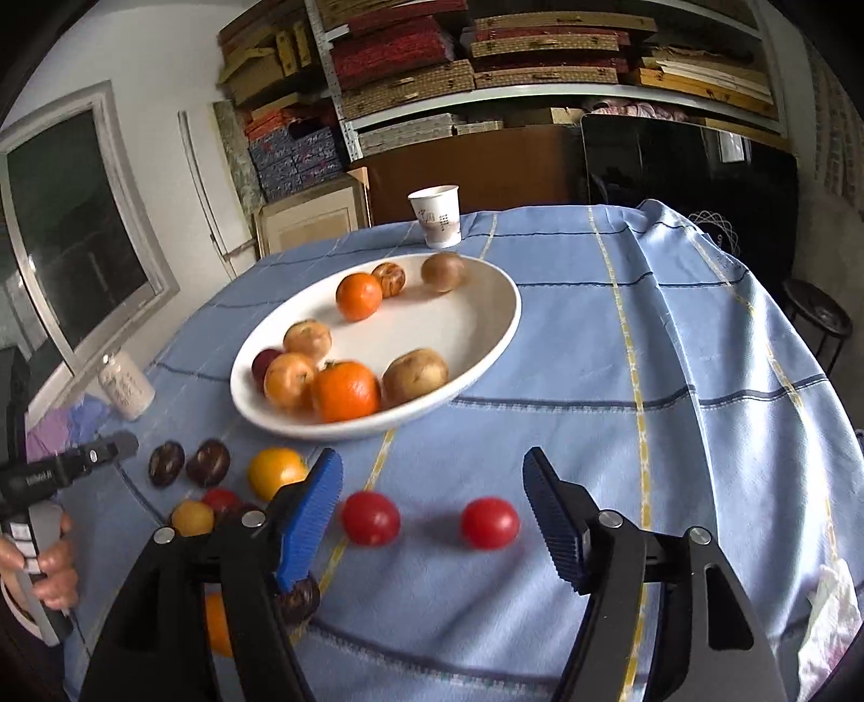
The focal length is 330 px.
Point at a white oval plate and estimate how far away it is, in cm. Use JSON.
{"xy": [472, 323], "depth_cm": 28.5}
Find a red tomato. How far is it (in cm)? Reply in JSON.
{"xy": [490, 520], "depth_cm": 13.7}
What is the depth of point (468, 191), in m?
1.137
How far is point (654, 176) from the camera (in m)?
0.806
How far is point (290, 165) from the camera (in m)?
1.310
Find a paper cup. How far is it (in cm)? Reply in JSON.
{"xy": [436, 206], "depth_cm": 42.4}
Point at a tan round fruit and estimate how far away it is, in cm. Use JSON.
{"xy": [415, 373], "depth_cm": 19.5}
